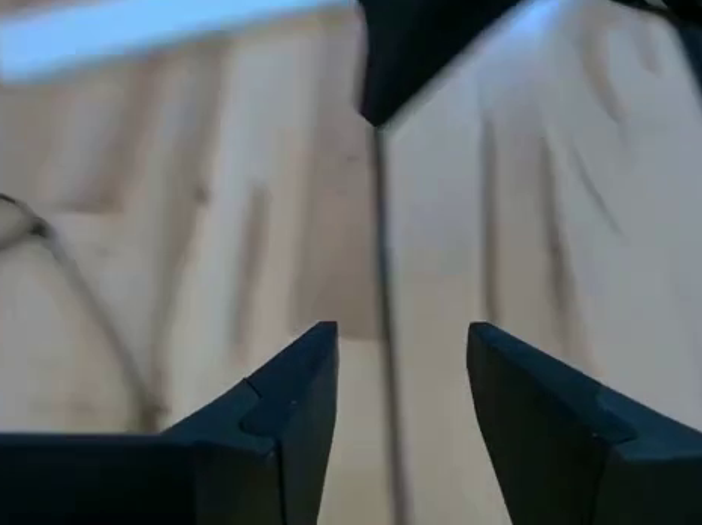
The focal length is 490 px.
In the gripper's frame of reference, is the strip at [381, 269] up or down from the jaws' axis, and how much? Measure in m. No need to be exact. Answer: down 0.03 m
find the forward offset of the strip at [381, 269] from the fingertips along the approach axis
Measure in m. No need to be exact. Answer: 0.12 m
